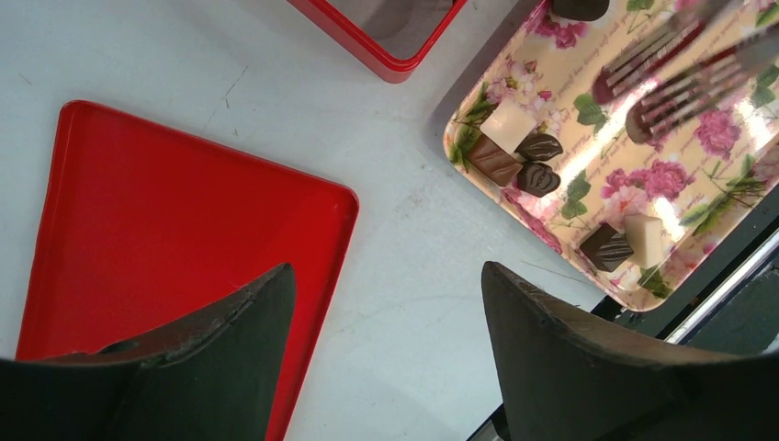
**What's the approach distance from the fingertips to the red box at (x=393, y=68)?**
That'd be 11.8 cm.

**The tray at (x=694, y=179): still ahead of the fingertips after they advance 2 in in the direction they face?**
Yes.

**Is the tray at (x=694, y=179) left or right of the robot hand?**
Right, I think.

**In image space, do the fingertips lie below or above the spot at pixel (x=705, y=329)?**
In the 2D image, the fingertips are above the spot at pixel (x=705, y=329).

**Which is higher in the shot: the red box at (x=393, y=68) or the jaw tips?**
The red box at (x=393, y=68) is higher in the shot.

